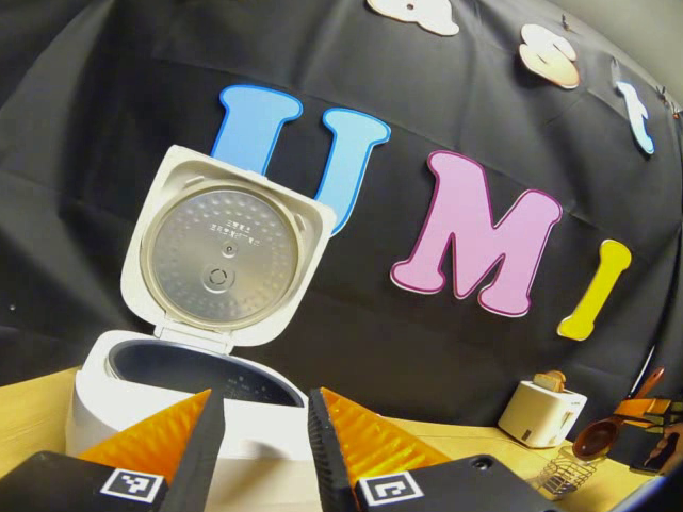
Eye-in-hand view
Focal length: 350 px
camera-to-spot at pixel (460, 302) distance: 67.5 cm
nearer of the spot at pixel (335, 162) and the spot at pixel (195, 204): The spot at pixel (195, 204)
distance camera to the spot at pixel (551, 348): 70.7 cm
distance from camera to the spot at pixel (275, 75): 58.7 cm
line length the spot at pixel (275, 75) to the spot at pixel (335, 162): 24.6 cm
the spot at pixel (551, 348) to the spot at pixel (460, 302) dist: 32.3 cm
